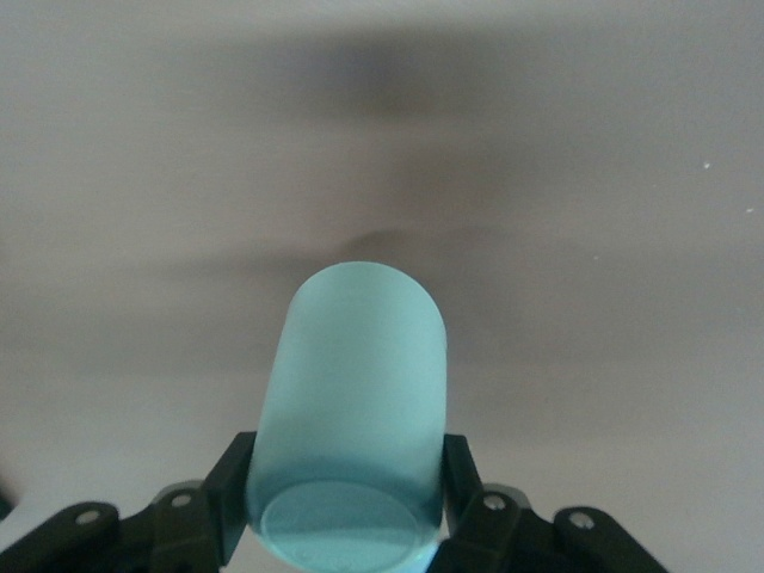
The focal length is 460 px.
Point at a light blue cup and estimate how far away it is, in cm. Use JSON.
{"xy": [346, 498], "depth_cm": 11.5}
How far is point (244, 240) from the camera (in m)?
0.228
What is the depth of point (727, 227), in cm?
21.0
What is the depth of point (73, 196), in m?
0.220
